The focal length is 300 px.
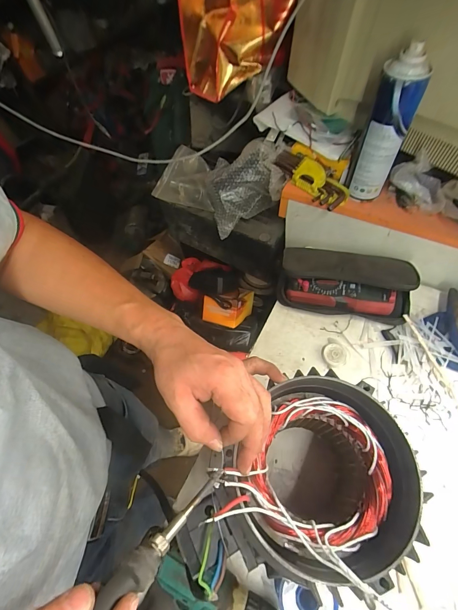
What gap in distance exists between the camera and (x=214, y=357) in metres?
0.27

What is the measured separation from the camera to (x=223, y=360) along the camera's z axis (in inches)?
10.54

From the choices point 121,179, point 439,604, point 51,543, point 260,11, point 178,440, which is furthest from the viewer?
point 121,179

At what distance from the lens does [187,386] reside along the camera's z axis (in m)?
0.26

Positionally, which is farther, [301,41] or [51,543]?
[301,41]

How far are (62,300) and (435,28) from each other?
61.9cm

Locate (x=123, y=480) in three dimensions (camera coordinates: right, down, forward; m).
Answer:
(-0.152, 0.254, 0.432)

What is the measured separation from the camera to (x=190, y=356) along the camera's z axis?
267mm

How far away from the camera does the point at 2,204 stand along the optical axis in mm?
284

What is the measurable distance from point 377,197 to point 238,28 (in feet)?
1.34

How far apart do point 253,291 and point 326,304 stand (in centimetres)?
40.4

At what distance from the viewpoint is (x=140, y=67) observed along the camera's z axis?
2051 mm

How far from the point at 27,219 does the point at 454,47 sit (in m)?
0.63

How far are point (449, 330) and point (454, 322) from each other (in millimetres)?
15

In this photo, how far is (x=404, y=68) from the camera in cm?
38.6

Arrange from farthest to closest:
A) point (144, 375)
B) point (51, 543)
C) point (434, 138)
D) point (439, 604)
1. point (144, 375)
2. point (434, 138)
3. point (439, 604)
4. point (51, 543)

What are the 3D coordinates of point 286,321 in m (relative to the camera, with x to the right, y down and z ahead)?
(0.108, 0.032, 0.560)

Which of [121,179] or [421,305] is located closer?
[421,305]

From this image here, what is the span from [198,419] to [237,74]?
0.67 m

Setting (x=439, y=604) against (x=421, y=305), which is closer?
(x=439, y=604)

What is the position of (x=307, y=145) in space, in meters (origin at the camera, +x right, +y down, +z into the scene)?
(0.149, -0.301, 0.564)

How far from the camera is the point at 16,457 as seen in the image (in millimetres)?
260

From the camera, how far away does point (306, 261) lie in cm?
55.6
